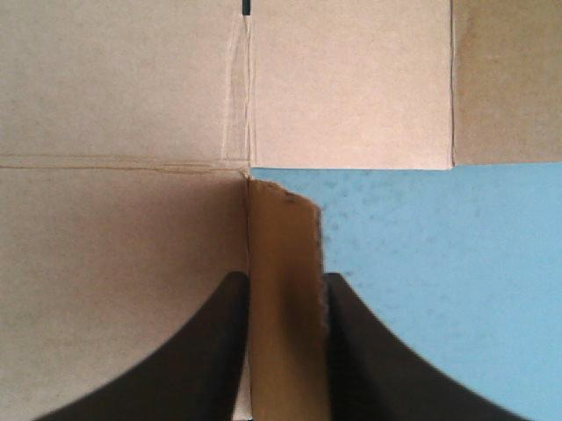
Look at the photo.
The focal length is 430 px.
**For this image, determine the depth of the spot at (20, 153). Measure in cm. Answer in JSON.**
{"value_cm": 14.5}

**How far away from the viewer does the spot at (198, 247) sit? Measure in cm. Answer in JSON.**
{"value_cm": 16.9}

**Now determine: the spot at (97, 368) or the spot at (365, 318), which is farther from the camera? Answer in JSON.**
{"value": "spot at (97, 368)"}

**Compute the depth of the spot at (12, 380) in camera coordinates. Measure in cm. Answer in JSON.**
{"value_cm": 14.5}

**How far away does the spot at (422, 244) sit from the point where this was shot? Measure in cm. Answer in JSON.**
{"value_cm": 21.4}

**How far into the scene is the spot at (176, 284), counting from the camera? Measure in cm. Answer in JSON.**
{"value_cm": 16.6}

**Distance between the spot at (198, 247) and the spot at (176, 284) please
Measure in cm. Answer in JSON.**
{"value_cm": 1.6}

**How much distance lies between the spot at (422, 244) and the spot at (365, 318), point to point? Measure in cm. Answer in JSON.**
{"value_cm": 13.2}

